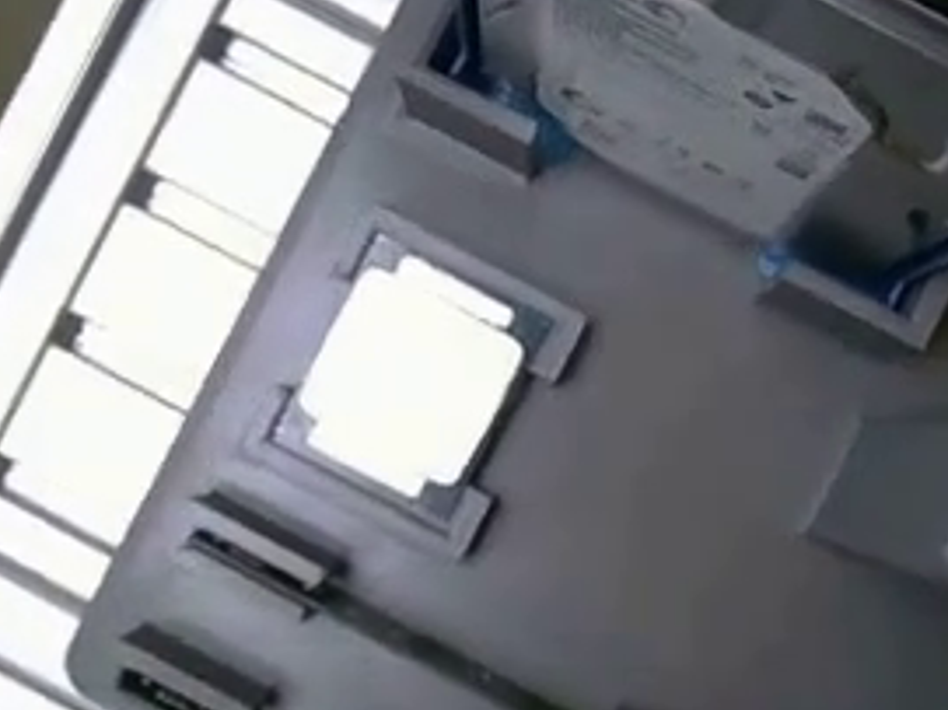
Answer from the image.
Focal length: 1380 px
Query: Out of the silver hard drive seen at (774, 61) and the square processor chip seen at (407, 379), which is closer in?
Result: the silver hard drive
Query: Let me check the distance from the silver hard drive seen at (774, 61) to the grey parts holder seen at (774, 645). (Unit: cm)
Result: roughly 15.8 cm
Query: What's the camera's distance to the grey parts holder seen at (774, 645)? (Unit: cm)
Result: roughly 32.6 cm
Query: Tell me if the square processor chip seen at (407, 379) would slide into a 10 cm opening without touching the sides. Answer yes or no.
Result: yes
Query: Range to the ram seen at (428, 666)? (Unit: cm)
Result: roughly 31.8 cm
